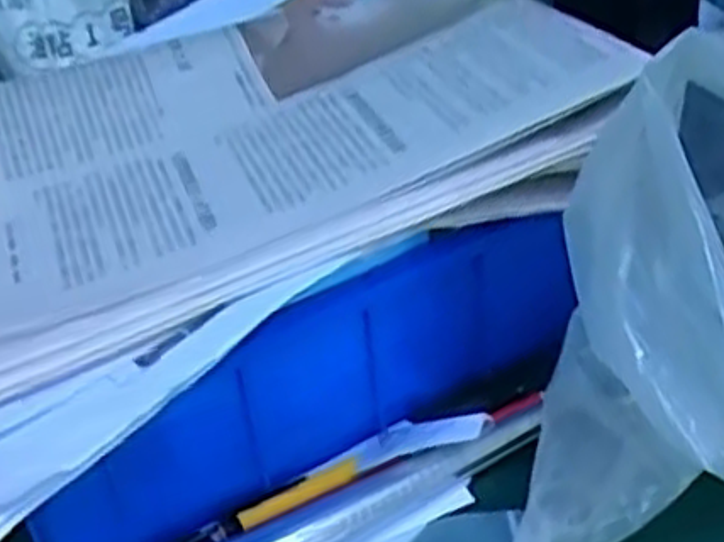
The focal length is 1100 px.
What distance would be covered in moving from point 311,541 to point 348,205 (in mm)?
125

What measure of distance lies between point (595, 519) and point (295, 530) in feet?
0.364

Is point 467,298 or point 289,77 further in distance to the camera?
point 289,77

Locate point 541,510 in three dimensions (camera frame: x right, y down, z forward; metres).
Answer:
(0.068, 0.090, 0.405)

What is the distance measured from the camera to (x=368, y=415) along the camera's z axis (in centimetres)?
45.2

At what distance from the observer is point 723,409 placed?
0.968 feet

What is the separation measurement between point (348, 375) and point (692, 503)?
0.459ft

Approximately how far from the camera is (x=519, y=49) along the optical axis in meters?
0.437

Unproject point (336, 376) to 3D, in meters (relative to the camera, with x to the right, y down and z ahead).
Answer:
(-0.010, 0.042, 0.429)

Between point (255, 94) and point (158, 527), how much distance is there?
0.195m

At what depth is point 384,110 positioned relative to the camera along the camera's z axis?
16.75 inches

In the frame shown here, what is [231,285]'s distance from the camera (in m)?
0.373

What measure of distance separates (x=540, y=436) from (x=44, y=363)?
19.3cm

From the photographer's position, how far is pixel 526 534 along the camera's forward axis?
0.401 m

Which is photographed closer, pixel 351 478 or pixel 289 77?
pixel 351 478

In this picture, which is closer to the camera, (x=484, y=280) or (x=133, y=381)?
(x=133, y=381)

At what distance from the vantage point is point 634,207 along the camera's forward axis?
32.5 cm

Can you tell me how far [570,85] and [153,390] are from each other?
0.185 m

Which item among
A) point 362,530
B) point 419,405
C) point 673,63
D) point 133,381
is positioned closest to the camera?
point 673,63

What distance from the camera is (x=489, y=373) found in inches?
18.52

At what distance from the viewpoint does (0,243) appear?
436 mm

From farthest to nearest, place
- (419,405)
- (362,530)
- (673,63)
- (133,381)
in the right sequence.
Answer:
(419,405) → (362,530) → (133,381) → (673,63)

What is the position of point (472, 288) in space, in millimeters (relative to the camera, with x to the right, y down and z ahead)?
(44, 7, 439)
